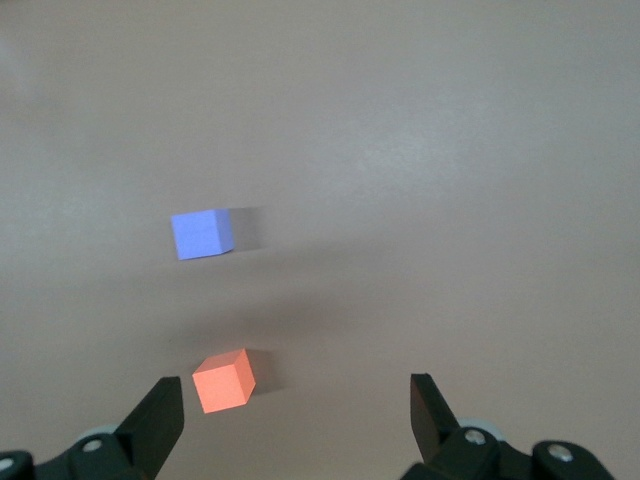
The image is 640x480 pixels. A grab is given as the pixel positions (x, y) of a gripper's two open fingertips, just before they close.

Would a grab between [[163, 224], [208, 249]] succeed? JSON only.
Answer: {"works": false, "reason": "finger_hits_object"}

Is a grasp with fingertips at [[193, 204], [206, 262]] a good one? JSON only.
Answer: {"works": true}

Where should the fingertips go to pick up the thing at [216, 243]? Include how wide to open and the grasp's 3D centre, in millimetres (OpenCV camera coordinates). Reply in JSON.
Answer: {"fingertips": [[201, 204], [216, 259]], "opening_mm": 80, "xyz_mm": [-158, -13, 541]}

